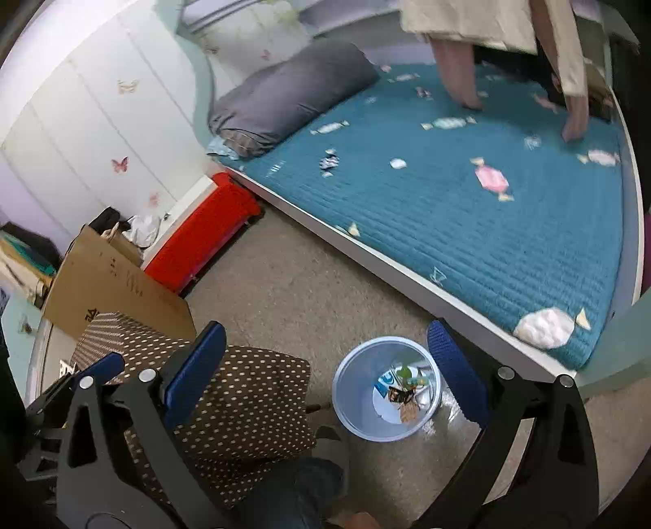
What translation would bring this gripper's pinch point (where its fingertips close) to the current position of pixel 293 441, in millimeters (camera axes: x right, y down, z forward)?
(-50, 237, 151)

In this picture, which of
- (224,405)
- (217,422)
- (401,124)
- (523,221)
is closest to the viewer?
(217,422)

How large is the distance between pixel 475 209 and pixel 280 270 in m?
0.961

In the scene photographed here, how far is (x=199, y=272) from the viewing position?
1532mm

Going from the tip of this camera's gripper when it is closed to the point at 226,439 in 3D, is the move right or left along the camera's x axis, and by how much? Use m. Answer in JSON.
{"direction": "left", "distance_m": 0.113}

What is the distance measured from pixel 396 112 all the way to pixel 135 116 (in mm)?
1502

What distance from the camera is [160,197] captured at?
1387mm

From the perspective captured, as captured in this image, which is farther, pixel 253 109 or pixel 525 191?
pixel 253 109

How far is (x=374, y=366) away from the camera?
641 mm

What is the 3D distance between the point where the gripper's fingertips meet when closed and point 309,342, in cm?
85.4

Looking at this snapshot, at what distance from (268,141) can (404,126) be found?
0.600m

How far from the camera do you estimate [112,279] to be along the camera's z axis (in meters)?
0.824

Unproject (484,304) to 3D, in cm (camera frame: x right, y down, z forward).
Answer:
(25.1, 8.7, 33.7)

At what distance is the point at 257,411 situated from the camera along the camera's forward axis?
26.6 cm

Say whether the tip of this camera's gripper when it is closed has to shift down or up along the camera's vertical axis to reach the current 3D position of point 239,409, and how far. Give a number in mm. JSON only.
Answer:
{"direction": "down", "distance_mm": 158}

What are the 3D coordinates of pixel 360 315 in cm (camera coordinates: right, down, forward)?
(12.3, 23.8, 89.6)

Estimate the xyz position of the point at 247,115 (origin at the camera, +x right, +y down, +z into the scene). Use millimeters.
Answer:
(-365, -614, 985)

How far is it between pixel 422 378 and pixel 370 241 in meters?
0.456

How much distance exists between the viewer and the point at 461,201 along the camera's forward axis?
46.5 centimetres

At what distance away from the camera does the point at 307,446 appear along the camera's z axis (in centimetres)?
29.7

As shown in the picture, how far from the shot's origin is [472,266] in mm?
374

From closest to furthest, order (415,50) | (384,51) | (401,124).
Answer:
(401,124)
(415,50)
(384,51)

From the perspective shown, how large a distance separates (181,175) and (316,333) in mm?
1343

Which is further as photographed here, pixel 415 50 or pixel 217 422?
pixel 415 50

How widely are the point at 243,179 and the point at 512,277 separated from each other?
1.221 meters

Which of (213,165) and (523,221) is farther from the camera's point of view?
(213,165)

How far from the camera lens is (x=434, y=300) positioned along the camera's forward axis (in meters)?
0.442
